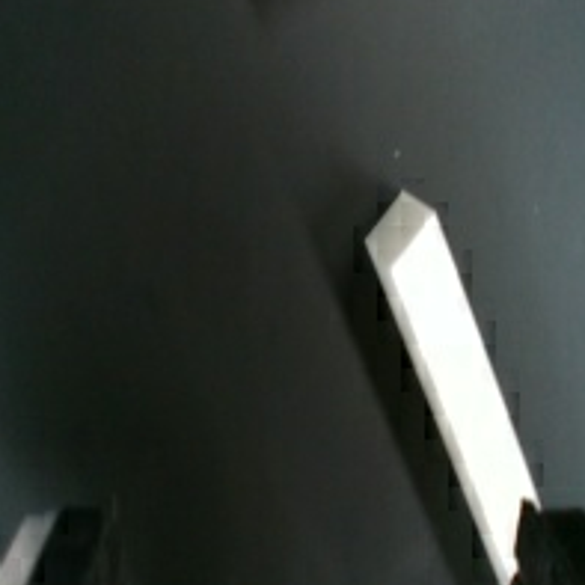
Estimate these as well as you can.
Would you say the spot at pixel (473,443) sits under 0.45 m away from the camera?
Yes.
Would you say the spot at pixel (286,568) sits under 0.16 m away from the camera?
No.
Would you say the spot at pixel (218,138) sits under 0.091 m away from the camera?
No.
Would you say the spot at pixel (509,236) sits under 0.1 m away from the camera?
No.
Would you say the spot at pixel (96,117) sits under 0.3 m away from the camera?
Yes.
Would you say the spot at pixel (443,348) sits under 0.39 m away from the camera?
Yes.
